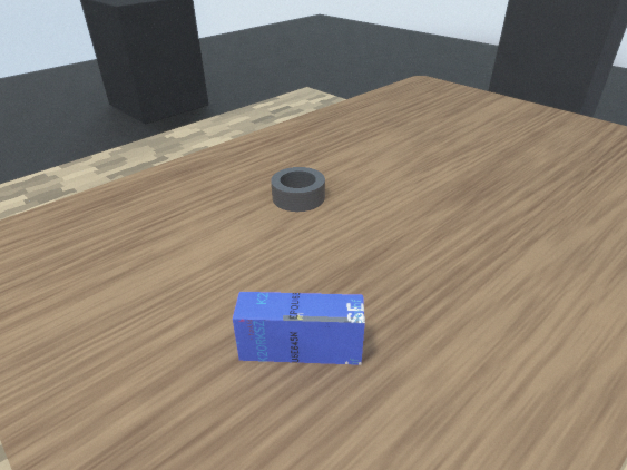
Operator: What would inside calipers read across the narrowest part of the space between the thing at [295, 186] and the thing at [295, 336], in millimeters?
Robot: 142 millimeters
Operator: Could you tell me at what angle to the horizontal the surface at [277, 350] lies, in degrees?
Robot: 90°
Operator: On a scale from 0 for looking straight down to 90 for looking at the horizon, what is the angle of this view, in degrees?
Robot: 55°
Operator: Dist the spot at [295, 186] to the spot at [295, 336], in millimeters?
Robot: 205 millimeters
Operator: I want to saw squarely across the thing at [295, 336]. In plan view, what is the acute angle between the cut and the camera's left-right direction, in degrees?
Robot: 87°
